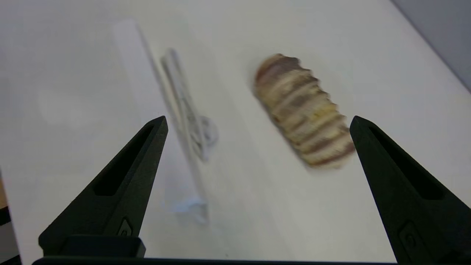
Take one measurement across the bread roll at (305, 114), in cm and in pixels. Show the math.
Actual size ≈ 15.7 cm
Opposite edges: (265, 60), (342, 164)
Size in pixels = √((342 − 265)² + (164 − 60)²) = 129 px
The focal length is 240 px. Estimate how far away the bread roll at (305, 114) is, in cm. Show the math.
Depth = focal length × actual size ÷ size in pixels = 240 × 15.7 ÷ 129 = 29.2 cm
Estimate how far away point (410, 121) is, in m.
0.338
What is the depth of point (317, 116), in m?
0.281
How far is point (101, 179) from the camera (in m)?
0.082
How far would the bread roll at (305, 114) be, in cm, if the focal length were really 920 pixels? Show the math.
Depth = focal length × actual size ÷ size in pixels = 920 × 15.7 ÷ 129 = 112.0 cm
